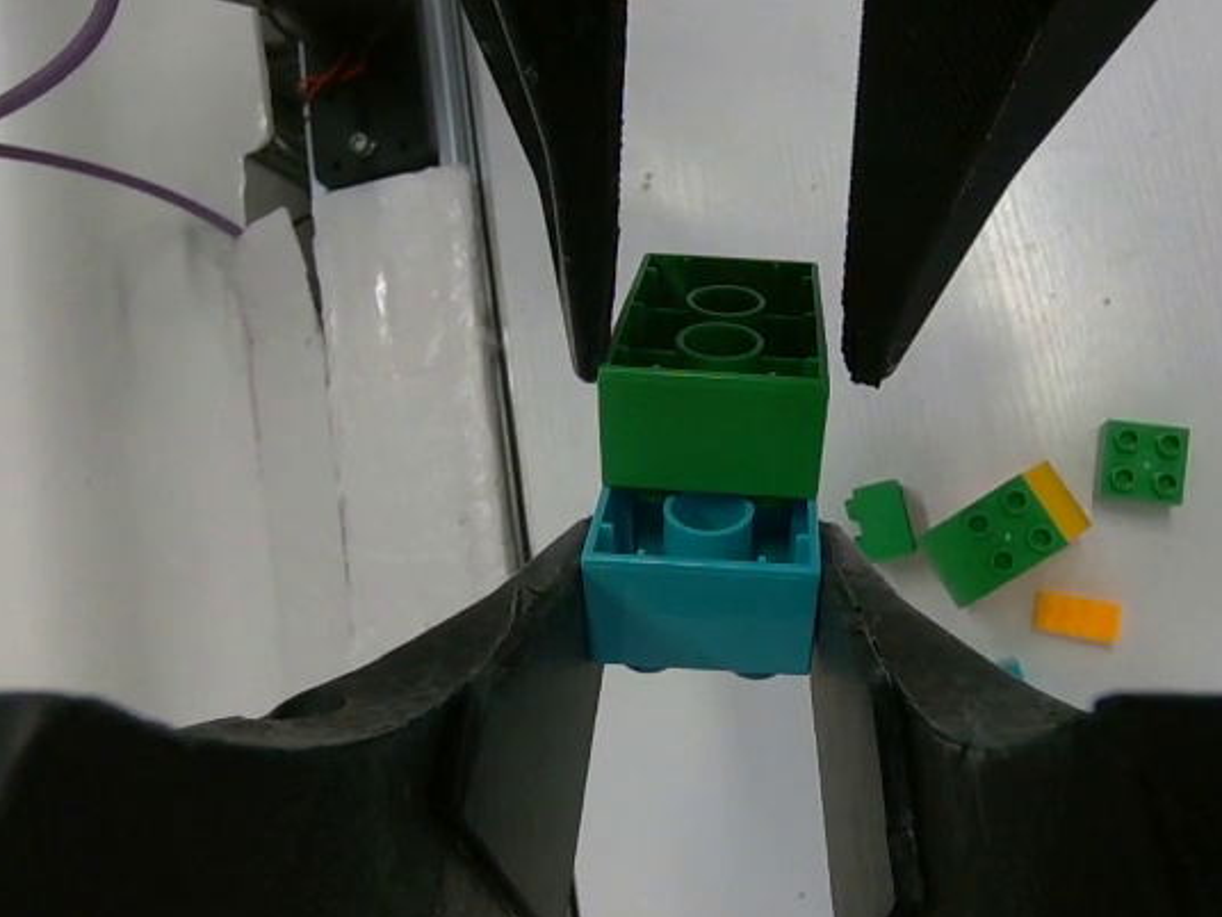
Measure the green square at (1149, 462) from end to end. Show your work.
Physical size ≈ 3.4 cm
Endpoints: (1097, 457), (1186, 467)
Apparent size = √((1186 - 1097)² + (467 - 457)²) = 90 px
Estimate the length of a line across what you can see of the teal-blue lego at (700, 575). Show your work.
Physical size ≈ 2.5 cm
Endpoints: (695, 668), (705, 495)
Apparent size = √((705 - 695)² + (668 - 495)²) = 173 px
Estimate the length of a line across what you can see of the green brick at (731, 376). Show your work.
Physical size ≈ 3.0 cm
Endpoints: (603, 368), (826, 382)
Apparent size = √((826 - 603)² + (382 - 368)²) = 223 px
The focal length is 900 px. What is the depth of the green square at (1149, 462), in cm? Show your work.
Distance = focal length · physical size / apparent size = 900 · 3.4 / 90 = 34.0 cm
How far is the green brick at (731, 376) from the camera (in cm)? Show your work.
Distance = focal length · physical size / apparent size = 900 · 3.0 / 223 = 12.1 cm
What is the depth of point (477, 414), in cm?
44.2
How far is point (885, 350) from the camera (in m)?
0.134
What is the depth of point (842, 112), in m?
0.426
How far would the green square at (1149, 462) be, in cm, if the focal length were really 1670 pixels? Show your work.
Distance = focal length · physical size / apparent size = 1670 · 3.4 / 90 = 63.1 cm
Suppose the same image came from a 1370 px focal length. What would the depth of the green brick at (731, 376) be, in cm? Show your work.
Distance = focal length · physical size / apparent size = 1370 · 3.0 / 223 = 18.4 cm
